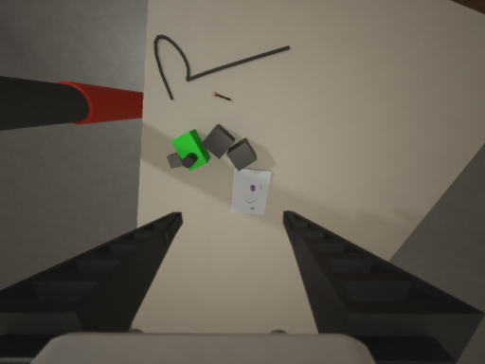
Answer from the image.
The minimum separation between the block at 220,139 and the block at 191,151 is 0.010 meters.
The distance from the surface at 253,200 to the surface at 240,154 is 0.165 meters.
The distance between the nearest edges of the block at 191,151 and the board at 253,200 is 0.066 meters.
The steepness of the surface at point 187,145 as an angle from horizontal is 0 degrees.
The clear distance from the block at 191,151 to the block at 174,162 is 0.010 meters.
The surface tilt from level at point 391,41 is 0 degrees.
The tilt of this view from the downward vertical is 23 degrees.
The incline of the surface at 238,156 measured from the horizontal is 0 degrees.
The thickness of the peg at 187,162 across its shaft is 0.024 meters.
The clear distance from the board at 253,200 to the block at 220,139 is 0.048 meters.
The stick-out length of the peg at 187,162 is 0.040 meters.
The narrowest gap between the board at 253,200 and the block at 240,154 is 0.011 meters.
